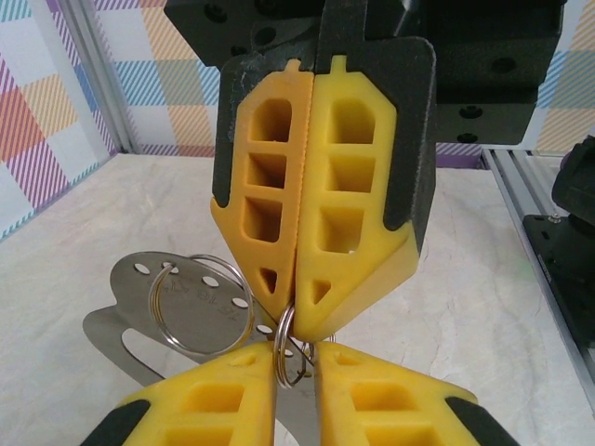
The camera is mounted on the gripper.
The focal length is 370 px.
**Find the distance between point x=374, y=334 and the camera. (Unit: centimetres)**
35.9

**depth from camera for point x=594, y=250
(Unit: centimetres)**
35.7

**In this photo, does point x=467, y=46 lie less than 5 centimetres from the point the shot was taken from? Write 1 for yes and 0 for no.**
0

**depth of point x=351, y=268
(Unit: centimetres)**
8.1

